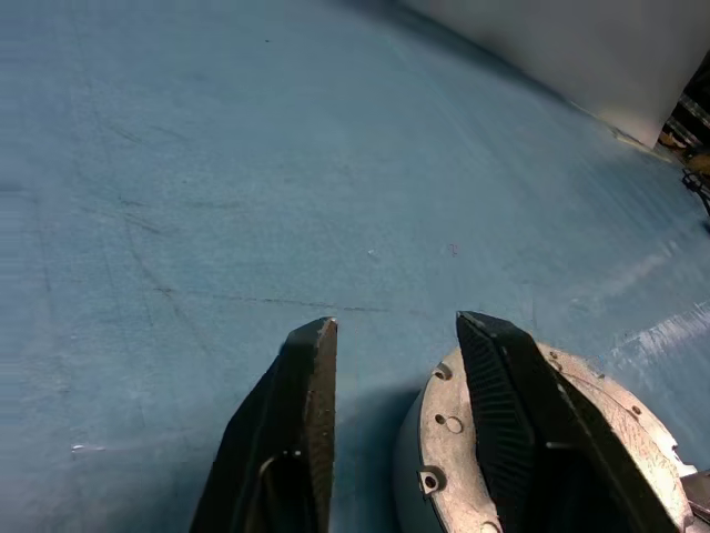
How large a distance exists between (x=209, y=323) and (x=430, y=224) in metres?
0.148

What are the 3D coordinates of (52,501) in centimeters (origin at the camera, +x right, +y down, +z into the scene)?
(-7.6, 5.9, 10.9)

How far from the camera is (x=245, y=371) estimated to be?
15.2 centimetres

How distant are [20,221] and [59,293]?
0.098 ft

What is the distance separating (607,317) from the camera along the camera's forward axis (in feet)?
0.989

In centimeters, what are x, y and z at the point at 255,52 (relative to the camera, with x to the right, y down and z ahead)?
(-6.2, -13.3, 26.7)

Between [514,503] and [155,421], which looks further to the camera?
[155,421]

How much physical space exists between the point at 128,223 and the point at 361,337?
0.102 metres

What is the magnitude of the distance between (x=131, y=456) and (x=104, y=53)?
0.183 meters

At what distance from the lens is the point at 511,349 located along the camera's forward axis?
8.1cm

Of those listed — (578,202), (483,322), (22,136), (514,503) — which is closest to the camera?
(514,503)

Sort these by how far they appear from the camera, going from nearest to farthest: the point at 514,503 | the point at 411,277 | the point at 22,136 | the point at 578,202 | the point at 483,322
the point at 514,503 → the point at 483,322 → the point at 22,136 → the point at 411,277 → the point at 578,202

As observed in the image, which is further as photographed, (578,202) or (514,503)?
(578,202)

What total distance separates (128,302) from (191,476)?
60 mm

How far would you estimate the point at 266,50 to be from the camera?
27.5 cm

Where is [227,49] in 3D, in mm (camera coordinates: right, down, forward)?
(-75, -129, 254)

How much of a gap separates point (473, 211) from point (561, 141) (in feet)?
0.841

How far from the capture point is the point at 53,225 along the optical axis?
147mm

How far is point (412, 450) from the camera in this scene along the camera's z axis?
0.455 feet

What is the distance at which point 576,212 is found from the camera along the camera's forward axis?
14.96 inches

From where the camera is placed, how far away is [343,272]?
0.665 feet

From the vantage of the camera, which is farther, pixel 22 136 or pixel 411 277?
pixel 411 277

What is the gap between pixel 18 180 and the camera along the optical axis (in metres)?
0.150
